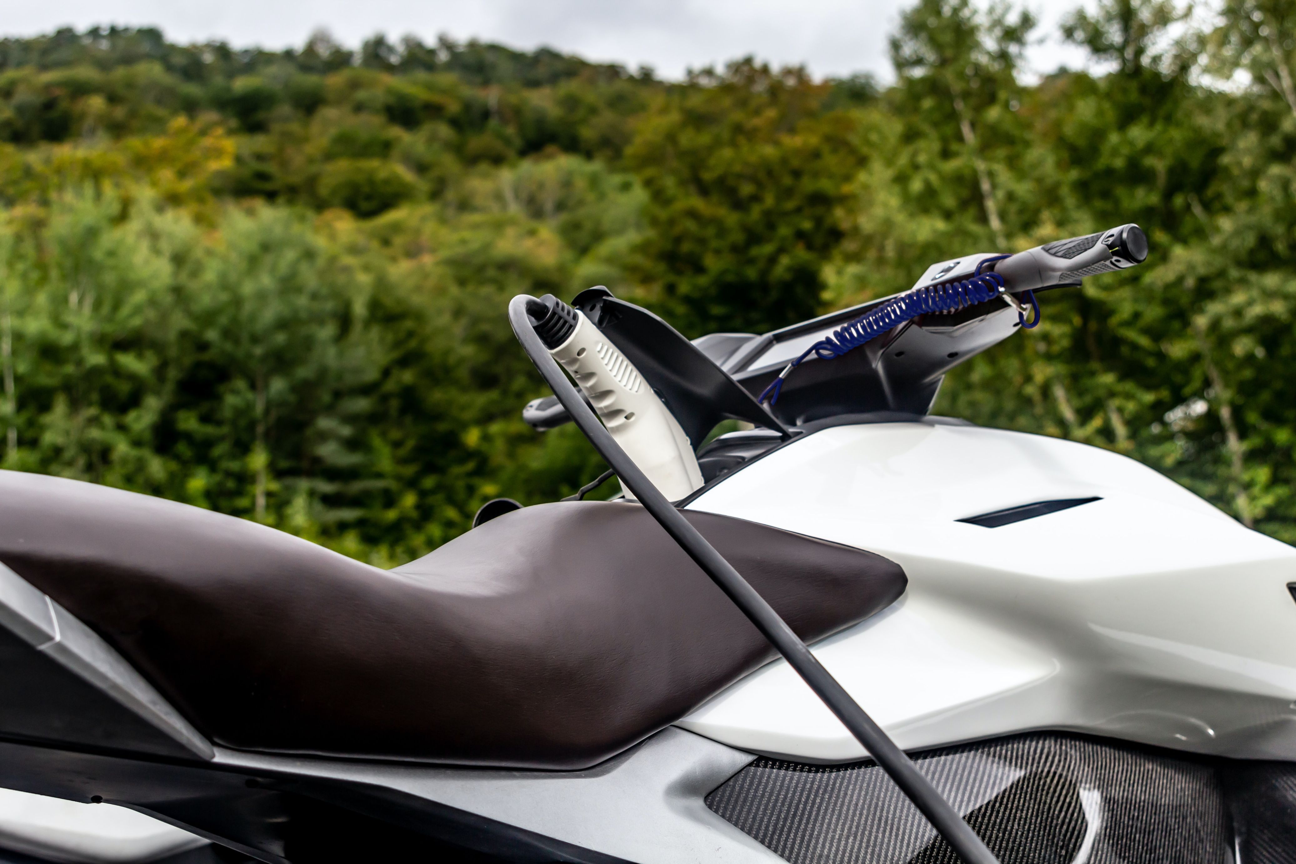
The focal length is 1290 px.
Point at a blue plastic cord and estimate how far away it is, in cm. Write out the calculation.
Location: (905, 312)
Edges: (757, 400), (1032, 292)
Size in pixels = sqrt((1032 - 757)**2 + (400 - 292)**2) = 295 px
True size ~ 25.4 cm
Depth = focal length * true size / size in pixels = 1290 * 25.4 / 295 = 111.1 cm
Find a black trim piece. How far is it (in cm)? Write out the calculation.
Location: (1025, 510)
Edges: (955, 521), (1100, 498)
Size in pixels = sqrt((1100 - 955)**2 + (521 - 498)**2) = 147 px
True size ~ 12.4 cm
Depth = focal length * true size / size in pixels = 1290 * 12.4 / 147 = 108.8 cm
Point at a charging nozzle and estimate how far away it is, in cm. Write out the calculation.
Location: (617, 395)
Edges: (539, 299), (692, 491)
Size in pixels = sqrt((692 - 539)**2 + (491 - 299)**2) = 246 px
True size ~ 20.1 cm
Depth = focal length * true size / size in pixels = 1290 * 20.1 / 246 = 105.4 cm
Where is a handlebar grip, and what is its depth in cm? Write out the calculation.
Location: (1074, 258)
Edges: (1002, 276), (1146, 241)
Size in pixels = sqrt((1146 - 1002)**2 + (276 - 241)**2) = 148 px
True size ~ 12.0 cm
Depth = focal length * true size / size in pixels = 1290 * 12.0 / 148 = 104.6 cm
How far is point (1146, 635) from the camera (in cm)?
104.4
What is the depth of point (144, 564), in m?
0.732
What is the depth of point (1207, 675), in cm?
107.7
